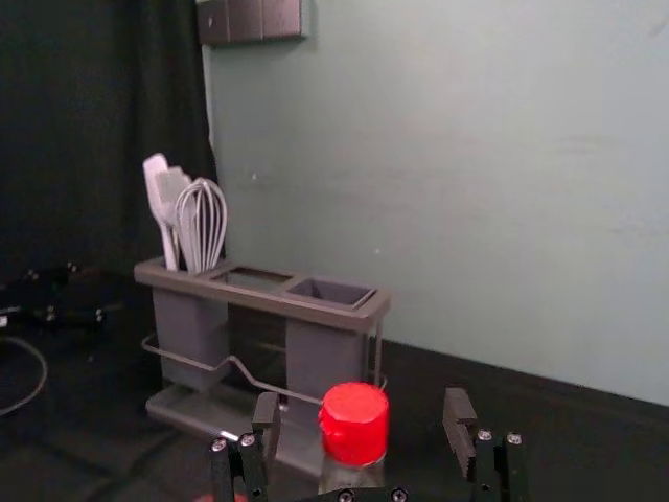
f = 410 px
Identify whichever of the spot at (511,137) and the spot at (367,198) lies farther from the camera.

spot at (367,198)

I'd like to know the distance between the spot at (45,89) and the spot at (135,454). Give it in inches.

28.4

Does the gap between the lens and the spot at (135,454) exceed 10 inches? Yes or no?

yes

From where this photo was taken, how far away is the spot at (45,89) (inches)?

30.1

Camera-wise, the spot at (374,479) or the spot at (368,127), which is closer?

spot at (374,479)

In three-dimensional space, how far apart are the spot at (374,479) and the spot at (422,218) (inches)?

27.1

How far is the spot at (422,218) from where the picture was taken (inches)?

32.6

